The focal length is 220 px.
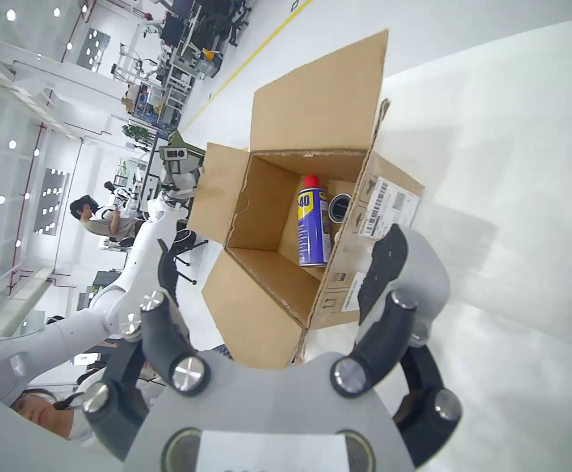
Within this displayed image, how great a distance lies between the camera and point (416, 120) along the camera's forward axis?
1.162 feet

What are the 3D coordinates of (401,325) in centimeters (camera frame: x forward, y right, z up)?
(6.4, 3.7, -3.0)

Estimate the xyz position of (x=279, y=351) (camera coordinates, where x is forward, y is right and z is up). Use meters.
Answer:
(0.285, -0.001, -0.169)

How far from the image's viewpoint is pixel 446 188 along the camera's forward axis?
0.304m

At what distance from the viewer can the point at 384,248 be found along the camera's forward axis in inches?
3.86

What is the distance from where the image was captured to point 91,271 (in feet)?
17.424

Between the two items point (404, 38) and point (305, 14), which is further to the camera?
point (305, 14)

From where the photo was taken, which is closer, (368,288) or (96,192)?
(368,288)

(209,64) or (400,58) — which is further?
(209,64)

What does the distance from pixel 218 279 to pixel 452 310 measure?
1.389 ft

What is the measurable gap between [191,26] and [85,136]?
13.404ft

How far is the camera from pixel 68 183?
5.059 metres

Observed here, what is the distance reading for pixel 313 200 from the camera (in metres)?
0.440

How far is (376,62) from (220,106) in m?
3.619

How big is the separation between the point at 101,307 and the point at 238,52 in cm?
403.9

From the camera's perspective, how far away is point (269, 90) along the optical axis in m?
0.389

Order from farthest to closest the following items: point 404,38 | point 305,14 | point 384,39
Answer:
point 305,14 → point 404,38 → point 384,39

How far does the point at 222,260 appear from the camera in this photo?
0.493 meters

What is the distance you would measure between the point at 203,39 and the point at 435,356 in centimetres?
477.4

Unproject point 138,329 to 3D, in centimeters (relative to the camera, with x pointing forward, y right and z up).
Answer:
(7.1, -4.9, -3.5)

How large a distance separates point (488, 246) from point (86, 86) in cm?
706.8

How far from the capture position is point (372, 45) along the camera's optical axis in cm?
21.1

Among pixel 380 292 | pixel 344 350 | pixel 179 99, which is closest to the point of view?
pixel 380 292
